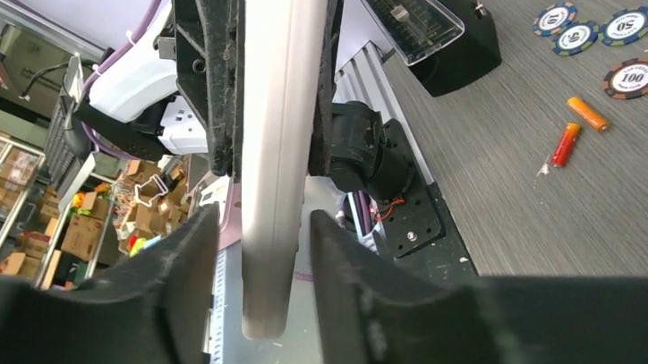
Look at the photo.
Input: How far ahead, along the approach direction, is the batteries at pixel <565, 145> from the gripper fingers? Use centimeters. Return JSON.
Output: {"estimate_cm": 15.8}
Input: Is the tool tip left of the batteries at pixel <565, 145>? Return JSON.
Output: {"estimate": true}
